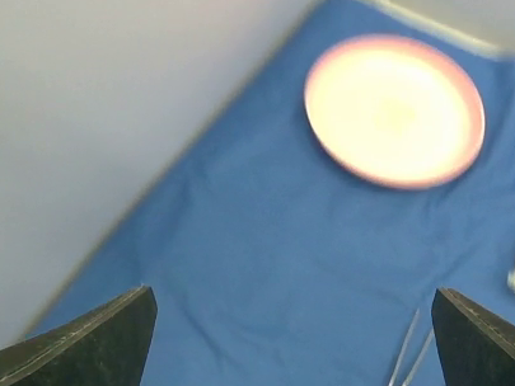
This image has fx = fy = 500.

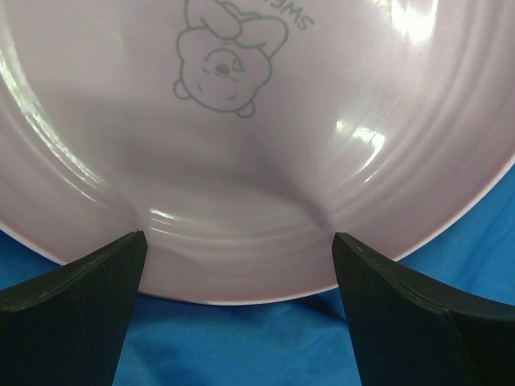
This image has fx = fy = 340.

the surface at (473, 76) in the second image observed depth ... 0.133 m.
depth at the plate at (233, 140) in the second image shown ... 0.137 m.
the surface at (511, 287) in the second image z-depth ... 0.196 m.
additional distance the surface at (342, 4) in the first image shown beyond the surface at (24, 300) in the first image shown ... 0.241 m.
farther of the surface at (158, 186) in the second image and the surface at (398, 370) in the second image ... The surface at (158, 186) in the second image.
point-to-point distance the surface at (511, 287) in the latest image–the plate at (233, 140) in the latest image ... 0.183 m.
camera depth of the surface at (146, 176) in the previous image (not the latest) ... 0.522 m.
